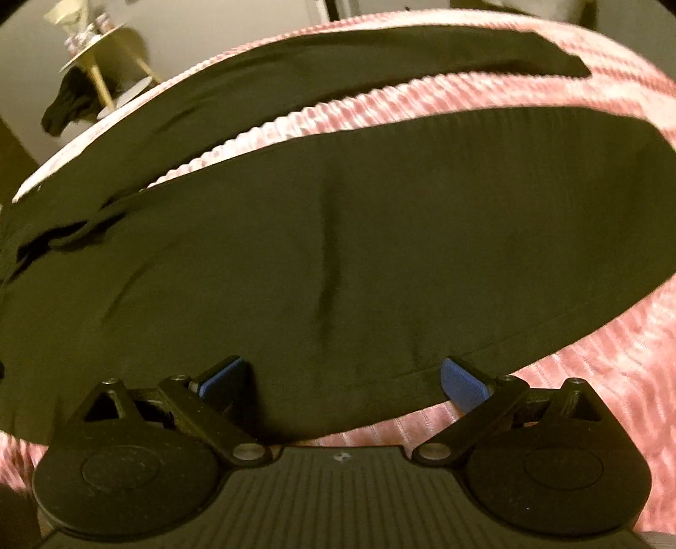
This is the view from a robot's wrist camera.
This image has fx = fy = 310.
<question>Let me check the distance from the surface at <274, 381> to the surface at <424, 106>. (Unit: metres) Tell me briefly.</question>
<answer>Best guess: 0.237 m.</answer>
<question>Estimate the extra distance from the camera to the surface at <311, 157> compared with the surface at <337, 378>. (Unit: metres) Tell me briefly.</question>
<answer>Looks like 0.070 m.</answer>
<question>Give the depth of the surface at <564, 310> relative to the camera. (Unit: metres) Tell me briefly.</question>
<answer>Depth: 0.138 m.</answer>
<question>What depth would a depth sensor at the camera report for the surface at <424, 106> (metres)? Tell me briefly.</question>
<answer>Roughly 0.228 m.</answer>
